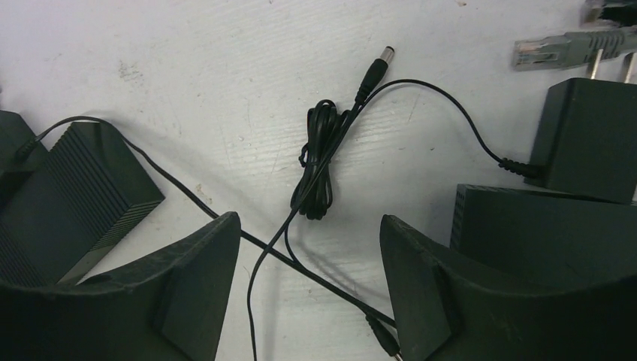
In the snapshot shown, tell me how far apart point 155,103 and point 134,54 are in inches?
1.42

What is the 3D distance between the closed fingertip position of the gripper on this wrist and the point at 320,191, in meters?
0.033

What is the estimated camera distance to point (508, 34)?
16.0cm

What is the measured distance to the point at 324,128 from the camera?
0.174 m

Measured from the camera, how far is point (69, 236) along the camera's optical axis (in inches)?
8.16

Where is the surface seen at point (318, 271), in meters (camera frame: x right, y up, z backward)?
(0.001, -0.055, -0.196)

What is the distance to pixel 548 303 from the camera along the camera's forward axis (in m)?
0.044

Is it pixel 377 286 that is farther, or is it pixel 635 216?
pixel 377 286

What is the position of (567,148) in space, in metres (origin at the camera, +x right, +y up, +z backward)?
(0.107, 0.013, -0.137)

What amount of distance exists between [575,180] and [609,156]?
0.015 metres

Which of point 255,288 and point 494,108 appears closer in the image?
point 494,108

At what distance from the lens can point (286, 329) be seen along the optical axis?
20.5 cm

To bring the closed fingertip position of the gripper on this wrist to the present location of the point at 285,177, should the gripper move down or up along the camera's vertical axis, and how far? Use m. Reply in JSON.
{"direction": "up", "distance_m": 0.020}

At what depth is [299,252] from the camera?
0.198m

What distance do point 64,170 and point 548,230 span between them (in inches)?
10.59

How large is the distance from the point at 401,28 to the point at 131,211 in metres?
0.189

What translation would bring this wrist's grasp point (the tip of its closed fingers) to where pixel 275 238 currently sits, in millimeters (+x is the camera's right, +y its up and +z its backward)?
(-21, -17, -44)

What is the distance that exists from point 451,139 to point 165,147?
0.576 feet

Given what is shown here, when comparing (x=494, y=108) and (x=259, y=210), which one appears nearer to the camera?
(x=494, y=108)

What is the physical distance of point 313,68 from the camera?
0.186 meters

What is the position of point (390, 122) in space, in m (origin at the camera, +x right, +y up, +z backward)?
(0.040, 0.031, -0.178)

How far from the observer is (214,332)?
11.0 cm

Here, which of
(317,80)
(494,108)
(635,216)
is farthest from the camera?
(317,80)

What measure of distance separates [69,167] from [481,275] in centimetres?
23.4

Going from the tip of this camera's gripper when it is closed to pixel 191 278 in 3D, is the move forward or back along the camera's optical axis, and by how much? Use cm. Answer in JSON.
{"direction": "back", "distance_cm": 6.0}

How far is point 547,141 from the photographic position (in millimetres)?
144

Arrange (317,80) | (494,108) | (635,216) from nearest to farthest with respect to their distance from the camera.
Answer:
(635,216), (494,108), (317,80)
